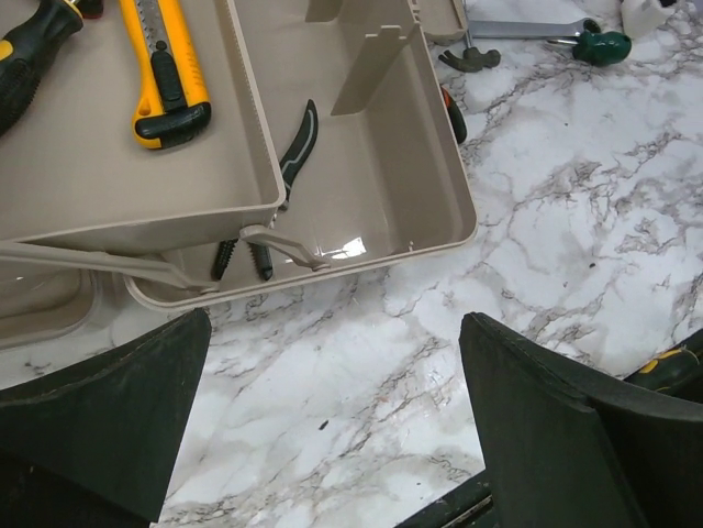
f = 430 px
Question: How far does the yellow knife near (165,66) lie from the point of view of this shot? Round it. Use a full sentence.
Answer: The image puts the yellow knife near (165,66) at a depth of 21 cm.

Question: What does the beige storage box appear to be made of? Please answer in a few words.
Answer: Hard plastic

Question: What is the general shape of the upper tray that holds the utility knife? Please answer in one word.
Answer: Rectangular

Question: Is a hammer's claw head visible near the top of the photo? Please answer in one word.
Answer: Yes

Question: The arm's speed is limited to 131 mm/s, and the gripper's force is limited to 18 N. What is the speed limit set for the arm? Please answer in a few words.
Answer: 131 mm/s

